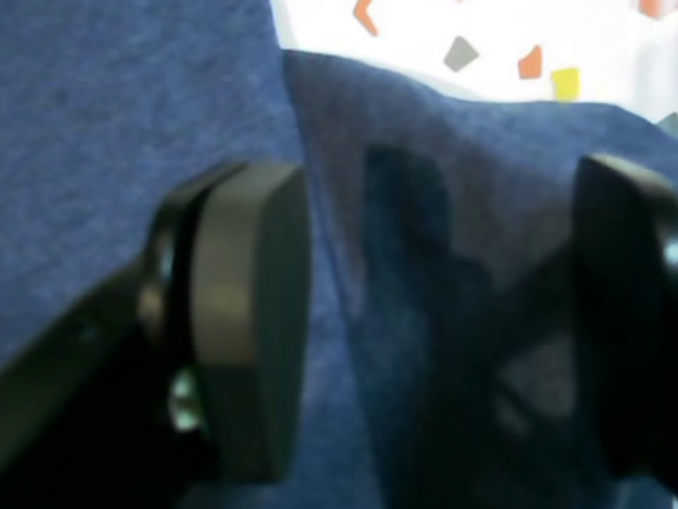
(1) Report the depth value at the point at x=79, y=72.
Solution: 177mm
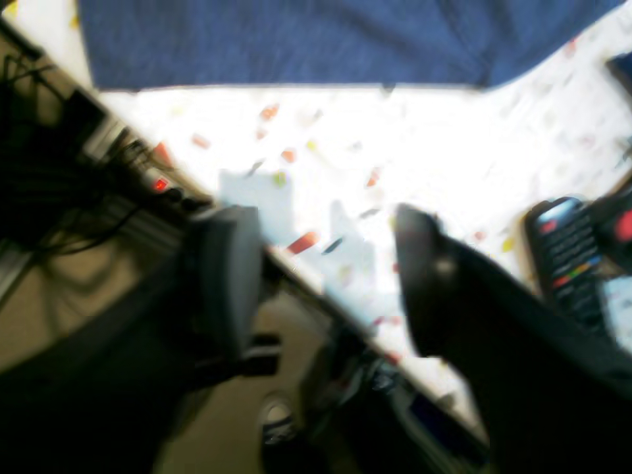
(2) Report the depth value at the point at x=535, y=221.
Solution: 245mm
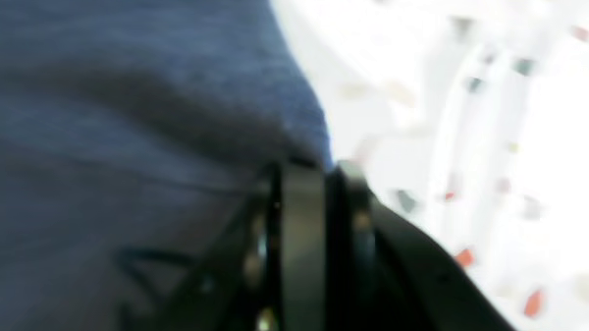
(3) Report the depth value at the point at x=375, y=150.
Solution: 180mm
